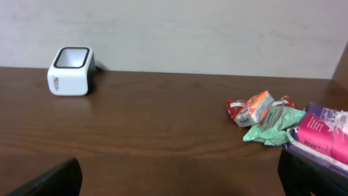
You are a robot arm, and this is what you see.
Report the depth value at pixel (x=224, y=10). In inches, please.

20.7 inches

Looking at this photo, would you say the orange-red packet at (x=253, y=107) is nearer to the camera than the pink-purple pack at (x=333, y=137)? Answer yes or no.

No

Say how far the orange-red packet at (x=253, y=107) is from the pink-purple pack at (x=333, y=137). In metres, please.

0.124 metres

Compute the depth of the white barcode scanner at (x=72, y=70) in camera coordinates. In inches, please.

17.5 inches

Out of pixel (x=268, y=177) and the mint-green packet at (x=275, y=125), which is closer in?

Pixel (x=268, y=177)

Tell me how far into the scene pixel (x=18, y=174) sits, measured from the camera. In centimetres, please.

27.8 centimetres

